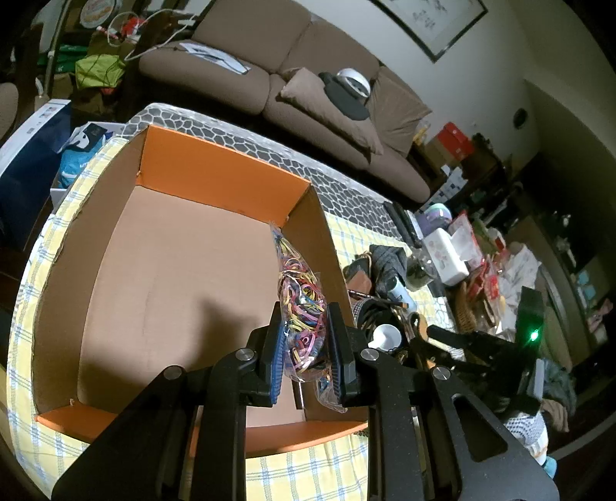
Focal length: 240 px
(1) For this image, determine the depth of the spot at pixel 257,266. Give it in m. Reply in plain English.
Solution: About 0.303m from the camera.
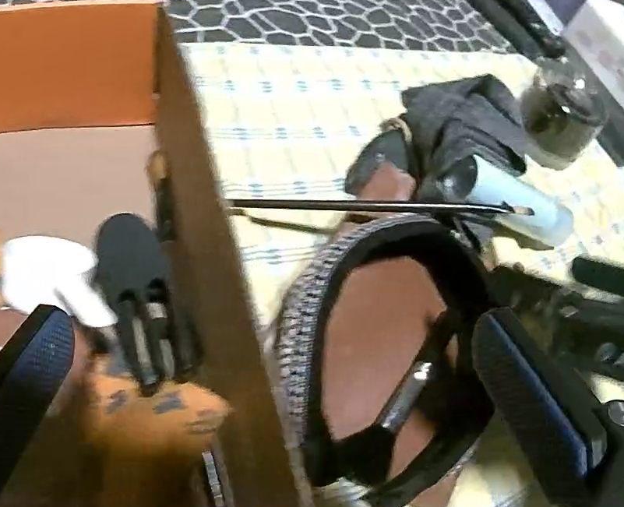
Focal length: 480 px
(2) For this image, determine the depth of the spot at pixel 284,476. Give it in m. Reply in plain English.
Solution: About 0.144m from the camera.
